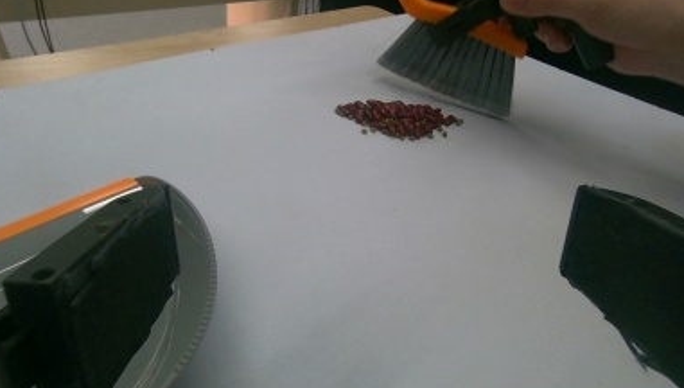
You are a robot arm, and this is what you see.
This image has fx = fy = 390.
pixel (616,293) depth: 8 cm
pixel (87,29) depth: 129 cm
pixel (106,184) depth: 24 cm
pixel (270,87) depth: 38 cm
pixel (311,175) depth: 28 cm
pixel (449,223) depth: 27 cm
